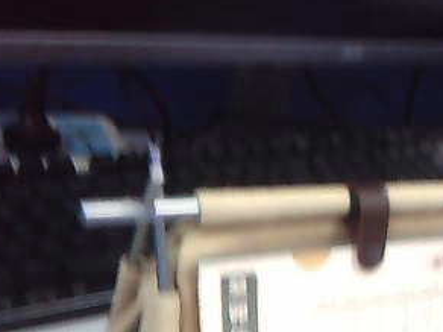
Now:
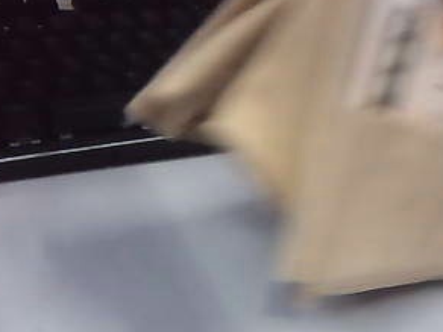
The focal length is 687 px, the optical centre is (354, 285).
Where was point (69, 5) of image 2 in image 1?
[85, 168]
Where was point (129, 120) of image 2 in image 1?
hidden
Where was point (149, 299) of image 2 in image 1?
out of view
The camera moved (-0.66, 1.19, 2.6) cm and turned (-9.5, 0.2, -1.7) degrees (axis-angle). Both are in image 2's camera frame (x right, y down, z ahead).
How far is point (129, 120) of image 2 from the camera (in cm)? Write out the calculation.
Same point in image 1: hidden, so can't triangulate
Estimated depth ≈ 39.0 cm
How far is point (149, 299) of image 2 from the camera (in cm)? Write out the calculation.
Same point in image 1: out of view, so can't triangulate
Estimated depth ≈ 33.4 cm
